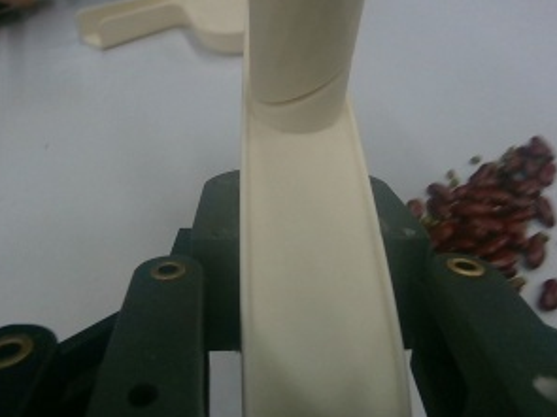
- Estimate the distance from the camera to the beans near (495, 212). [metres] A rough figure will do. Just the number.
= 0.20
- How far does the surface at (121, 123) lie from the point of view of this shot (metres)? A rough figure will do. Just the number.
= 0.27
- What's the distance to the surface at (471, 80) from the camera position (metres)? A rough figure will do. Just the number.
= 0.27
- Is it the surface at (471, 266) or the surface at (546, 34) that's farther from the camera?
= surface at (546, 34)
